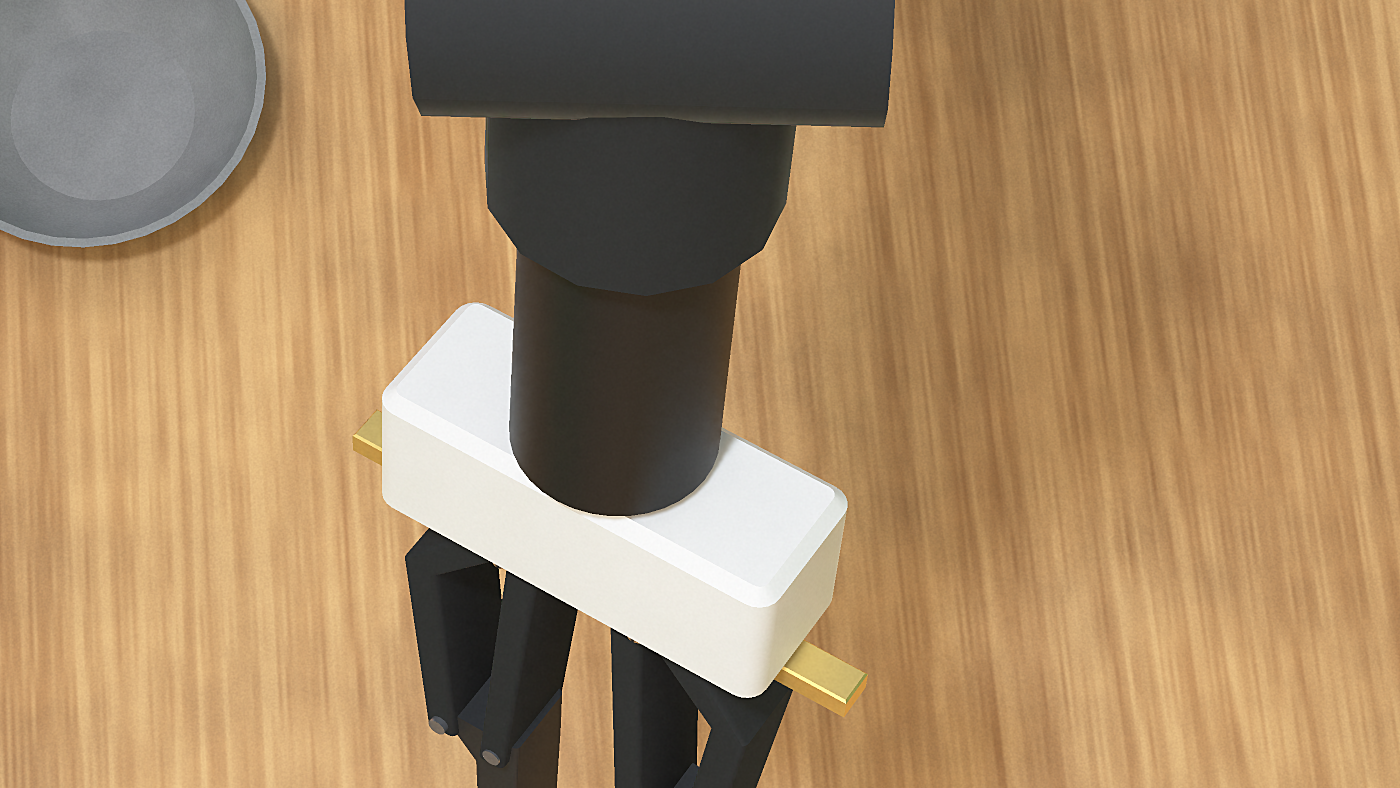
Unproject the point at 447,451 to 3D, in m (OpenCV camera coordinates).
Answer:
(-0.052, 0.012, 0.725)

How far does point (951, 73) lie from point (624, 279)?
22.40 inches

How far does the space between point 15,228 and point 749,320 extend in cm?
24.2

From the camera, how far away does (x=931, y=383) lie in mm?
1159

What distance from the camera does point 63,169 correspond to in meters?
1.180

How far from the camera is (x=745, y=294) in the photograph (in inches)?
46.04

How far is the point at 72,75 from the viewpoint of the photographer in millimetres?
1191

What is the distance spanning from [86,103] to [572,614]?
457mm

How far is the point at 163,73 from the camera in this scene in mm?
1191

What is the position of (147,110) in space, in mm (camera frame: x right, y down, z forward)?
(-186, -96, 1187)

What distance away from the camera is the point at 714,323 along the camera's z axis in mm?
673

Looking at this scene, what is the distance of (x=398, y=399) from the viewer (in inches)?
28.60

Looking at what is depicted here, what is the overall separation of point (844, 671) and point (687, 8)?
20.2 centimetres

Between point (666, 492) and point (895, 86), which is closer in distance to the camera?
point (666, 492)

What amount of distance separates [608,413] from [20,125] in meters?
0.555

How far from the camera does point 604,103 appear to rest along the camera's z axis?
59.6 cm

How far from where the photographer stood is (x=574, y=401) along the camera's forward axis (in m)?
0.682

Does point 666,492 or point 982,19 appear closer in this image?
point 666,492

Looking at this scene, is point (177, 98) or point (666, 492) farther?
point (177, 98)

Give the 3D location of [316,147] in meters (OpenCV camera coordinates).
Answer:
(-0.129, -0.083, 1.187)

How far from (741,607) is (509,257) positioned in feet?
1.587
